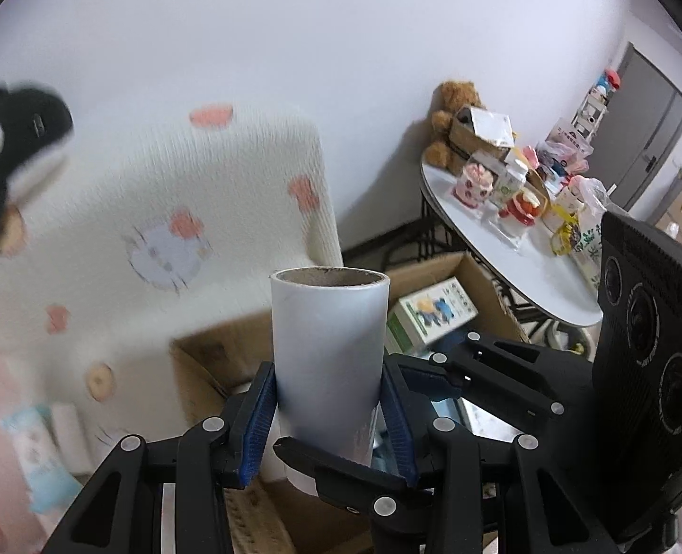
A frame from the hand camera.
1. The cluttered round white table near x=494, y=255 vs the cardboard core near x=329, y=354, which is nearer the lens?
The cardboard core
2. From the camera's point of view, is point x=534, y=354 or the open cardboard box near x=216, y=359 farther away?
The open cardboard box near x=216, y=359
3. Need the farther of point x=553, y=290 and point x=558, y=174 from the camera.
Point x=558, y=174
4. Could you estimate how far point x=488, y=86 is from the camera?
60.4 cm
